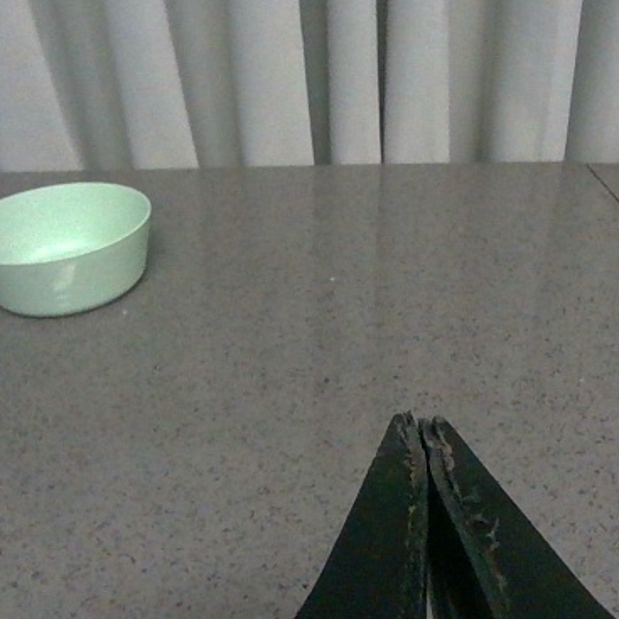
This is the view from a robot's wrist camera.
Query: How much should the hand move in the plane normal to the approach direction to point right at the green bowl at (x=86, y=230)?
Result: The in-plane displacement from the gripper axis to the green bowl at (x=86, y=230) amounts to 19.1 cm left and 14.0 cm down.
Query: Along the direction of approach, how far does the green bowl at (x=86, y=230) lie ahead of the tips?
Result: Counting only the direction the gripper points, the green bowl at (x=86, y=230) is ahead of the jaw tips by 35.6 cm.
